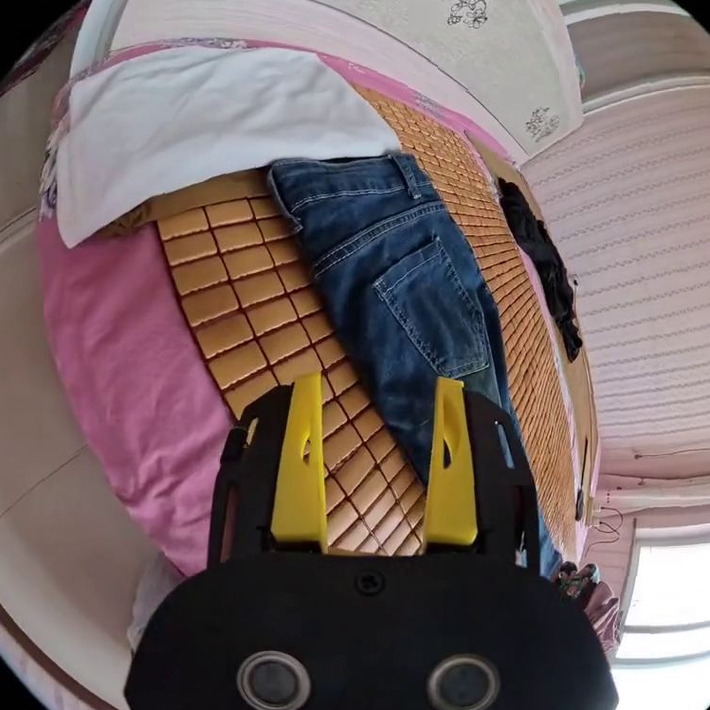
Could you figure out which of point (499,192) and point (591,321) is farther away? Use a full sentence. In this photo, of point (499,192) and point (591,321), the more distant one is point (591,321).
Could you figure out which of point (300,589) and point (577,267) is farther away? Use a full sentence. In this photo, of point (300,589) and point (577,267), the more distant one is point (577,267).
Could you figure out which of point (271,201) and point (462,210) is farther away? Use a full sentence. In this photo, of point (271,201) and point (462,210), the more distant one is point (462,210).
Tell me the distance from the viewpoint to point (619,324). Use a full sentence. Point (619,324) sits 1416 millimeters from the camera.
